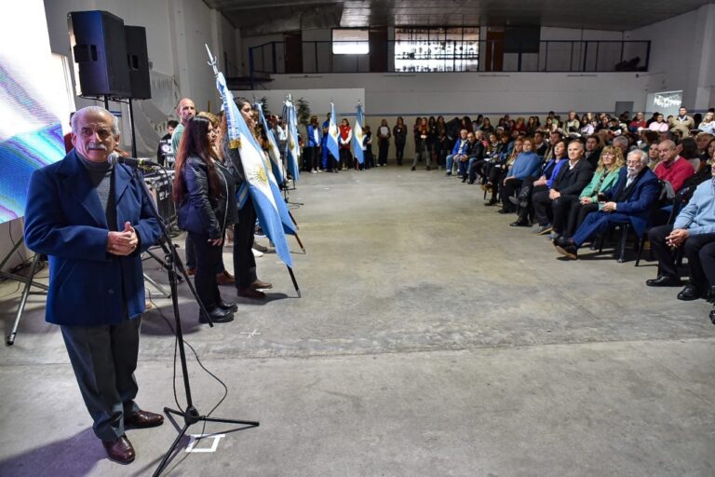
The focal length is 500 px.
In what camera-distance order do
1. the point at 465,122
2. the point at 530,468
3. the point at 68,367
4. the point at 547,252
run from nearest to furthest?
the point at 530,468
the point at 68,367
the point at 547,252
the point at 465,122

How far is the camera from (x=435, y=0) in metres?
14.6

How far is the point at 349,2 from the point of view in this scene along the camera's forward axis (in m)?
14.6

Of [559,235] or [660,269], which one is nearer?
[660,269]

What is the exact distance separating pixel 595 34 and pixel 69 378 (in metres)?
21.0

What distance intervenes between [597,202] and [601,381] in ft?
9.93

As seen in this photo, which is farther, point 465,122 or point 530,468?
point 465,122

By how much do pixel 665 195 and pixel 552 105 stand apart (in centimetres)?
1376

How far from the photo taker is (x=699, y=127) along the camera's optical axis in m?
11.6

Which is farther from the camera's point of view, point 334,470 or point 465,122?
point 465,122

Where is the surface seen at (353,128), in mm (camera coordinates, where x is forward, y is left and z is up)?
(14812, 124, 3253)

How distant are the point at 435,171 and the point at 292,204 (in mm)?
6039

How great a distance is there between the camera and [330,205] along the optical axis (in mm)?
8250

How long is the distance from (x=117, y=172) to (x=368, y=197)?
23.1ft

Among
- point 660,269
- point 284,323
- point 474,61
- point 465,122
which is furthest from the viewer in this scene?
point 474,61

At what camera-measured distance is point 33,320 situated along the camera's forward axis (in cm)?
364

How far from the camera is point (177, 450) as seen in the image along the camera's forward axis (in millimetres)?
2191

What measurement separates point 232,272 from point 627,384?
11.4 ft

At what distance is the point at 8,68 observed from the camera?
3258 mm

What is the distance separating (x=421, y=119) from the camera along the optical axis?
14.8 meters

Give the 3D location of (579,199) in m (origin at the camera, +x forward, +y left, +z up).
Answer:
(5.40, -2.39, 0.42)

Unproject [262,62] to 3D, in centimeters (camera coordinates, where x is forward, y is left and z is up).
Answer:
(1853, 352, 647)

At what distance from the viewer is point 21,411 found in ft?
8.21
